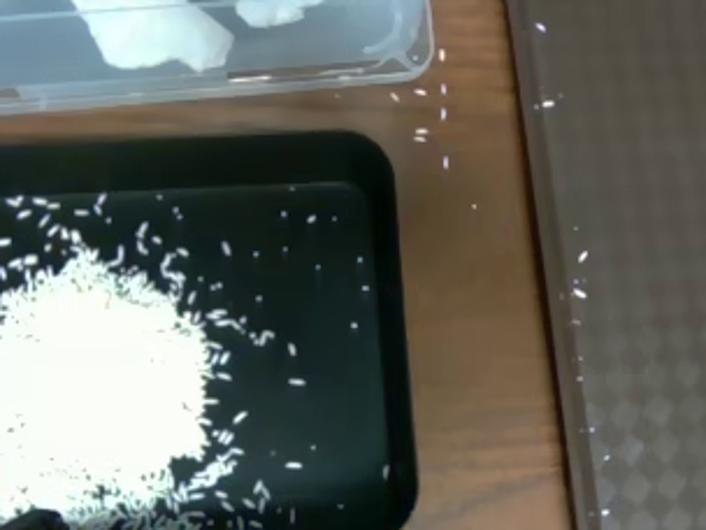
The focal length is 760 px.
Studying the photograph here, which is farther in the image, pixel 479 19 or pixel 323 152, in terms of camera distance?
pixel 479 19

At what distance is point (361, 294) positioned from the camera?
374 millimetres

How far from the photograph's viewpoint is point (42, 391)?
36.0 centimetres

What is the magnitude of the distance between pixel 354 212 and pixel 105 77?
142 millimetres

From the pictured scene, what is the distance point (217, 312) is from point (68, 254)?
78mm

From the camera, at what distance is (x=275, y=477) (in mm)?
349

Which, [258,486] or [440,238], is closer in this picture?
[258,486]

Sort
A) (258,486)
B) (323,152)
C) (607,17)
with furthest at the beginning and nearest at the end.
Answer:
1. (607,17)
2. (323,152)
3. (258,486)

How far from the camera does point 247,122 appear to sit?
401 millimetres

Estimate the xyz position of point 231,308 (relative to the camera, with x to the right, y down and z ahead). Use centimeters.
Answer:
(-5.8, 2.1, 37.1)

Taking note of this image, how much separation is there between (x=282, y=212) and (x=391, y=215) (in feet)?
0.200

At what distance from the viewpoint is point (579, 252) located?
38.0cm

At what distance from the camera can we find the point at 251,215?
385 mm

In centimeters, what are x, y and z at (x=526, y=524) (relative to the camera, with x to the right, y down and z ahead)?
(8.1, 12.2, 34.6)

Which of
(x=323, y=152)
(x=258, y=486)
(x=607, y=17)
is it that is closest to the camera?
(x=258, y=486)

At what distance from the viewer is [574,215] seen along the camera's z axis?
386mm

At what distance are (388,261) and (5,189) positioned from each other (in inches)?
7.48

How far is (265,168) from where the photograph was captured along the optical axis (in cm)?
38.0

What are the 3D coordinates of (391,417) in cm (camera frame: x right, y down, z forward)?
(1.9, 7.2, 35.5)

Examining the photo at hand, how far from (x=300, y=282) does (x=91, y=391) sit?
109 mm

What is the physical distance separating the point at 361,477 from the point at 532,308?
4.67 inches

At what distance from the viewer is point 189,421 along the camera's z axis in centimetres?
35.6

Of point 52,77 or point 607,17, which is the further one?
point 607,17
